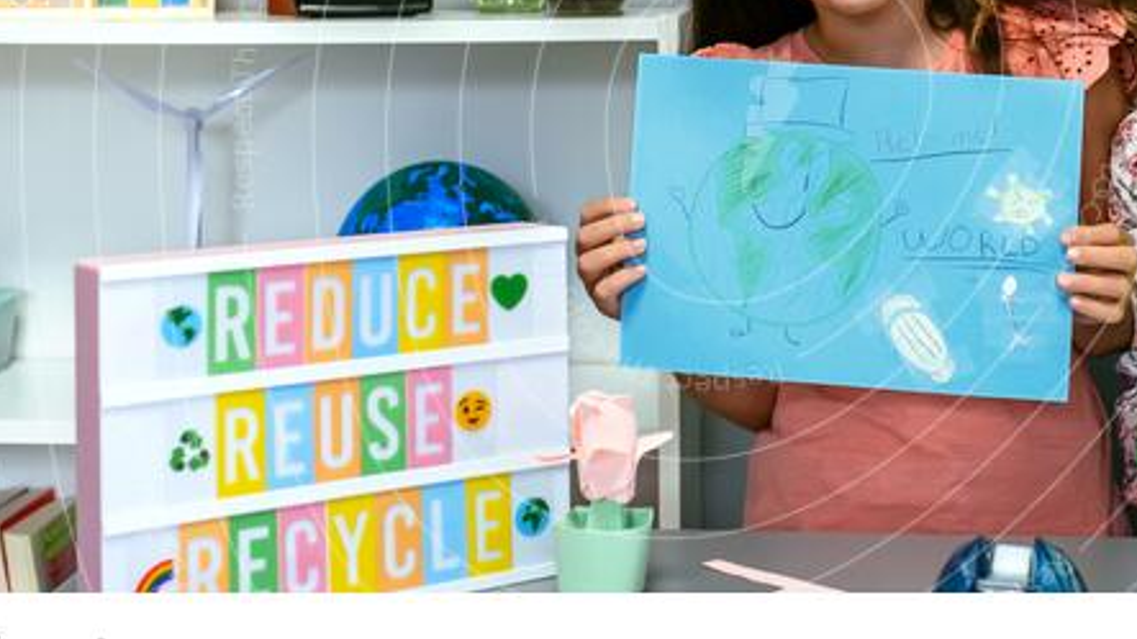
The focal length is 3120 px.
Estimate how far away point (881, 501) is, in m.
2.431
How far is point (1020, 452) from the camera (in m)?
2.439
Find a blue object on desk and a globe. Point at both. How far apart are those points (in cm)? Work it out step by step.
Blue object on desk: at (1009, 568), depth ≈ 208.7 cm
Globe: at (435, 201), depth ≈ 269.7 cm
Difference across the image ≈ 51.1 cm
Depth difference = 269.7 − 208.7 = 61.0 cm
Straight-line distance = √(difference across the image² + depth difference²) = √(51.1² + 61.0²) = 79.6 cm
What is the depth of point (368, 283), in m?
2.263
